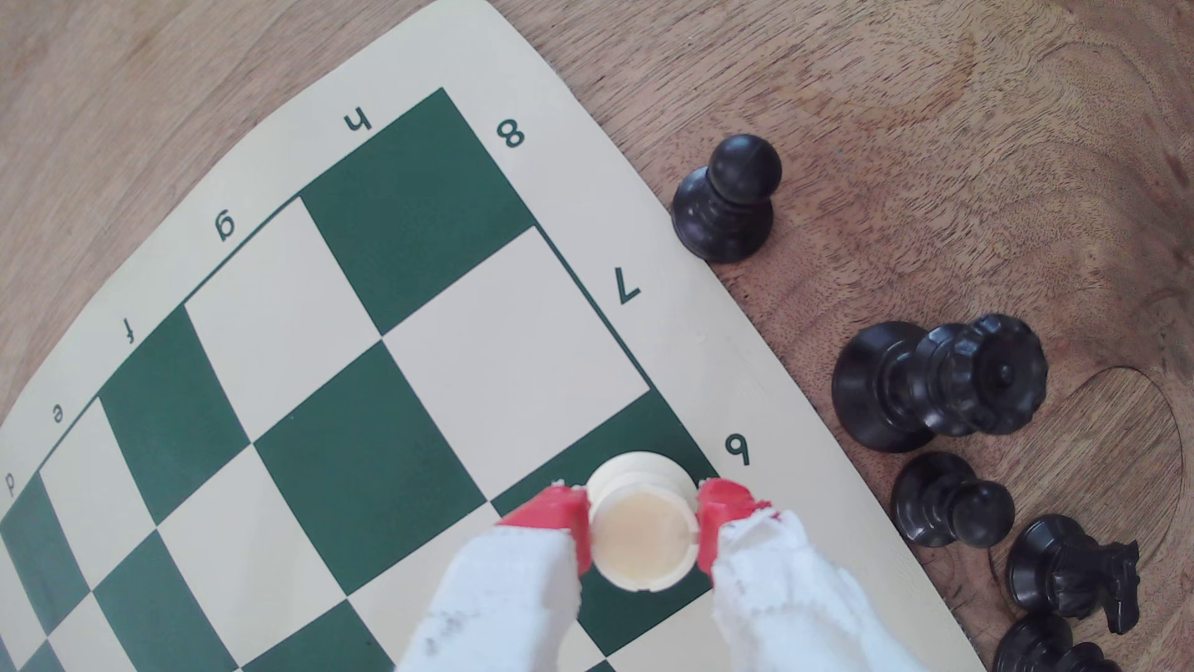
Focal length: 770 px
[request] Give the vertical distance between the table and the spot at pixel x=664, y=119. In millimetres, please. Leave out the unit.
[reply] 0
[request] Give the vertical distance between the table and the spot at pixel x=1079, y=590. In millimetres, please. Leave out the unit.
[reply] 21
